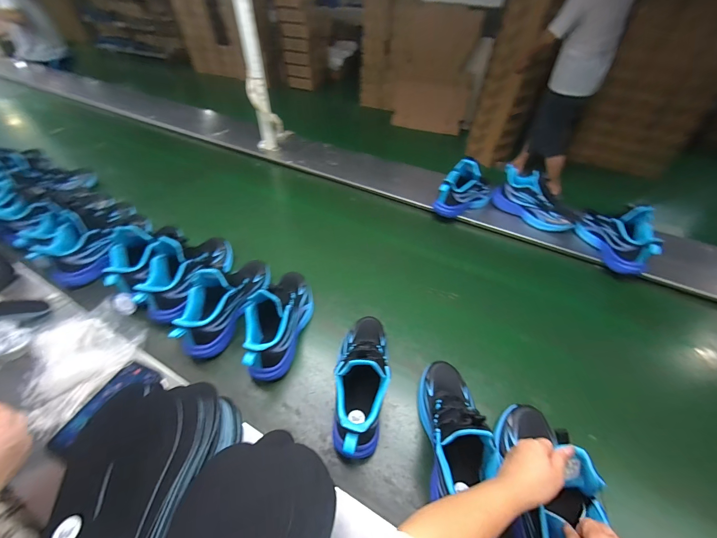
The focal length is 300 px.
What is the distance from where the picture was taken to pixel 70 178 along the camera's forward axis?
1.028 meters

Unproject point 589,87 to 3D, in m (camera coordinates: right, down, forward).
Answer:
(1.427, -1.124, 1.874)

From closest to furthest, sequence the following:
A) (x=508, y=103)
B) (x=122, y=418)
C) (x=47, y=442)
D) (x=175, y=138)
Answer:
(x=122, y=418), (x=47, y=442), (x=175, y=138), (x=508, y=103)

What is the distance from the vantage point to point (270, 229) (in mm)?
1105

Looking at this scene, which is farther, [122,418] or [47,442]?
[47,442]

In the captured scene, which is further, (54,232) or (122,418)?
(54,232)

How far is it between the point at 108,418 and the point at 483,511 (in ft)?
1.670

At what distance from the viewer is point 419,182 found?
111.9cm

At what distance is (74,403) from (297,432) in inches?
15.80

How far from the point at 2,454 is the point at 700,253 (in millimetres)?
1620

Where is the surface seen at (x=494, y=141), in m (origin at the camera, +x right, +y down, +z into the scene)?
(1.114, -1.048, 2.483)

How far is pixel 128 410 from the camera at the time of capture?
17.50 inches

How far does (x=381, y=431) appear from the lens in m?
0.545

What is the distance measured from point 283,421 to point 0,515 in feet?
1.382

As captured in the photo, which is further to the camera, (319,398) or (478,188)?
(478,188)

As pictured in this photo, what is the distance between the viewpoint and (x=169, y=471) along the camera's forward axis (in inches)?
14.85

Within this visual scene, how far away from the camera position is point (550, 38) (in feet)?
6.030

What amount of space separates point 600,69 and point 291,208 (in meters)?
2.035

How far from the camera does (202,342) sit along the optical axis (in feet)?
1.967

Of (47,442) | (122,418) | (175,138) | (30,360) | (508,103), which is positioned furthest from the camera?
(508,103)

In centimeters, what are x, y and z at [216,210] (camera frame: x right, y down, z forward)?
(-54.6, -22.5, 116.8)

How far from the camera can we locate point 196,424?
1.392ft
